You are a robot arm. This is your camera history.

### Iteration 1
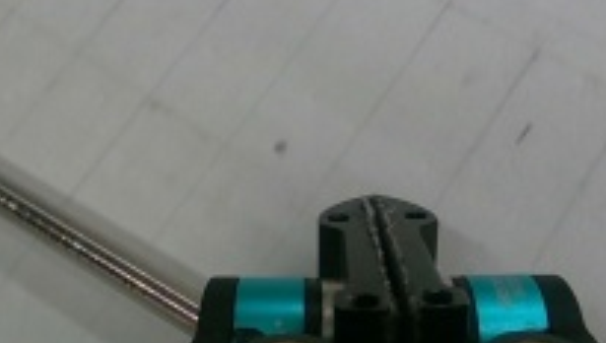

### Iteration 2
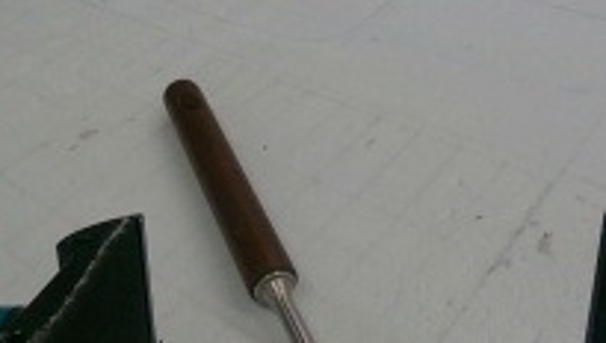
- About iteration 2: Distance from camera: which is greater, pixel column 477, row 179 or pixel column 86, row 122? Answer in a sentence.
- Ranking pixel column 477, row 179 and pixel column 86, row 122 by depth, the farther comes out as pixel column 86, row 122.
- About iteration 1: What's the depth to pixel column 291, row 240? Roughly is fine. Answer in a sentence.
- The camera's distance to pixel column 291, row 240 comes out to 5 inches.
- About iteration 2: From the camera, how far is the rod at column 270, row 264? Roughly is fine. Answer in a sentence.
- Along the camera's viewing axis, the rod at column 270, row 264 is 8 inches out.
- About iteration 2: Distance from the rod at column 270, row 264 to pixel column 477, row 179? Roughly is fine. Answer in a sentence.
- The vector from pixel column 477, row 179 to the rod at column 270, row 264 has a length of 4 inches.
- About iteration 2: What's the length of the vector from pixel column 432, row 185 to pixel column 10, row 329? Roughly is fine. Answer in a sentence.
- Going straight from pixel column 432, row 185 to pixel column 10, row 329 covers 8 inches.
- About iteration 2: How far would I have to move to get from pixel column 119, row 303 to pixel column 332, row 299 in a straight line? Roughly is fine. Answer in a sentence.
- Going straight from pixel column 119, row 303 to pixel column 332, row 299 covers 5 inches.
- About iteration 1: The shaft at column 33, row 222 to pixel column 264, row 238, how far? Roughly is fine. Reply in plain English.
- Straight-line distance, the shaft at column 33, row 222 to pixel column 264, row 238: 2 inches.
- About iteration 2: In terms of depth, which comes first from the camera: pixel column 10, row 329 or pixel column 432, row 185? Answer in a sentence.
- From the camera's viewpoint, the closer of pixel column 10, row 329 and pixel column 432, row 185 is pixel column 10, row 329.
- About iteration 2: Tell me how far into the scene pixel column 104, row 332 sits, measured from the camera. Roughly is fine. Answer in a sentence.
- Along the camera's viewing axis, pixel column 104, row 332 is 3 inches out.
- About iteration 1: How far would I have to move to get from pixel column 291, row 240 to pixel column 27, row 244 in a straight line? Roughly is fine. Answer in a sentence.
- A straight line from pixel column 291, row 240 to pixel column 27, row 244 would be 2 inches long.
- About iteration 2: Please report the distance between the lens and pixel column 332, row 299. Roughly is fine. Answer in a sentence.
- The camera is separated from pixel column 332, row 299 by 8 inches.
